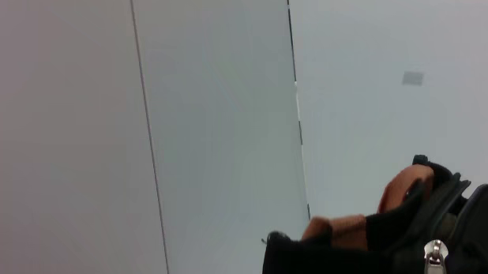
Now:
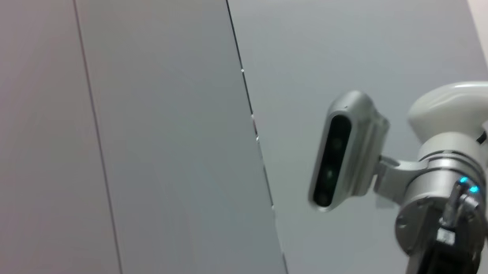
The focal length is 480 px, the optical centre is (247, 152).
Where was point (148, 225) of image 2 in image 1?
[174, 67]
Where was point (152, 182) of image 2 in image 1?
[180, 22]
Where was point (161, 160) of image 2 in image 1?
[191, 1]
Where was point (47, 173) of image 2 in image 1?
out of view
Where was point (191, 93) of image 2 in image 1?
out of view
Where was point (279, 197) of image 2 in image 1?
[303, 63]
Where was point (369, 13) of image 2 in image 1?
out of view
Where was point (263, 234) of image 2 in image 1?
[282, 98]
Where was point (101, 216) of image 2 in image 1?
[129, 48]
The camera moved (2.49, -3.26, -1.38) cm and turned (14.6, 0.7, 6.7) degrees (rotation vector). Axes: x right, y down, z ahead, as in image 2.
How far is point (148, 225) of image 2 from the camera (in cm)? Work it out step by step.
Match in image 1: (174, 67)
Lens distortion: small
Without the rotation = (174, 67) rotated by (-14.6, -0.7, -6.7) degrees = (167, 199)
Parallax in y = 199 - 225 = -26 px
Pixels from centre = 199 - 152 = 47 px
Depth = (focal length · move down - pixels from centre · move ahead) / parallax = (480 · (-3.26) - 47 · (-1.38)) / (-26) = (-1564.8 - (-64.86)) / (-26) = -1499.94 / (-26) = 57.7 cm
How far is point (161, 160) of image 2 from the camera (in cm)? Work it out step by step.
Match in image 1: (191, 1)
Lens distortion: small
Without the rotation = (191, 1) rotated by (-14.6, -0.7, -6.7) degrees = (178, 135)
Parallax in y = 135 - 160 = -25 px
Pixels from centre = 135 - 152 = -17 px
Depth = (focal length · move down - pixels from centre · move ahead) / parallax = (480 · (-3.26) - (-17) · (-1.38)) / (-25) = (-1564.8 - 23.46) / (-25) = -1588.26 / (-25) = 63.5 cm
